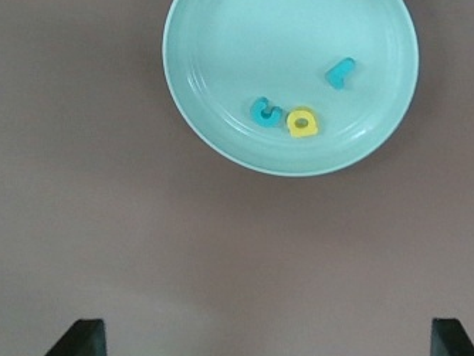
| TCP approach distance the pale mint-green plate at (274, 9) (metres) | 0.274 |
